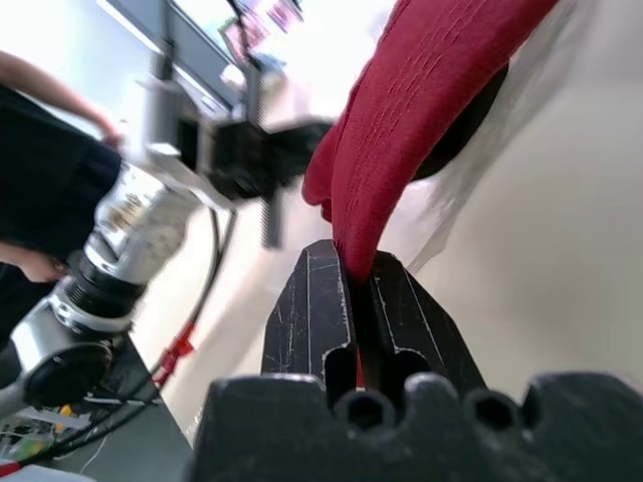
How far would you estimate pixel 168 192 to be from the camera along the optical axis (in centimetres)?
27.6

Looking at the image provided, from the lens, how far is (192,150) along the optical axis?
0.214 meters

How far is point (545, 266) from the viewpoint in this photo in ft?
0.676

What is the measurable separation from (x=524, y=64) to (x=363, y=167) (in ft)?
0.941

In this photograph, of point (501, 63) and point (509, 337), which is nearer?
point (501, 63)

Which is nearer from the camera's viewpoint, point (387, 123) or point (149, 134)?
point (387, 123)

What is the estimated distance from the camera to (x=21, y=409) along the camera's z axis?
30.4 cm

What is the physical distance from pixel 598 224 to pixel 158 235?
10.89 inches

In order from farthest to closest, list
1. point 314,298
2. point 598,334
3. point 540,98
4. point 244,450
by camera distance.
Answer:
point 540,98 → point 598,334 → point 314,298 → point 244,450

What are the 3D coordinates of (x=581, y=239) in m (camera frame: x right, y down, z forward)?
(0.135, 0.000, 0.201)

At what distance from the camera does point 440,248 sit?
26.2 centimetres

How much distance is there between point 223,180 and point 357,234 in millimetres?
180

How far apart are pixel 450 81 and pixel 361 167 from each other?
0.025 meters

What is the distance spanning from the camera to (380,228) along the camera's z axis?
0.077 metres

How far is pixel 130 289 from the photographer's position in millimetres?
309

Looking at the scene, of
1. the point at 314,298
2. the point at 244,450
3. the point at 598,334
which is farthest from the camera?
the point at 598,334

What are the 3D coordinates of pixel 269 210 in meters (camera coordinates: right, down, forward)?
(-0.031, -0.019, 0.259)

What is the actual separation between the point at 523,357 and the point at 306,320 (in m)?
0.165

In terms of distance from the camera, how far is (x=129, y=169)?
0.904ft

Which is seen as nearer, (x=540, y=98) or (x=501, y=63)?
(x=501, y=63)

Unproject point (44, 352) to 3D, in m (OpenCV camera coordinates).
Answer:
(-0.201, 0.083, 0.290)

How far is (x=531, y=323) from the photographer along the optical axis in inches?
7.69

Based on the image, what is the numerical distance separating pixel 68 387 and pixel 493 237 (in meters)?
0.327
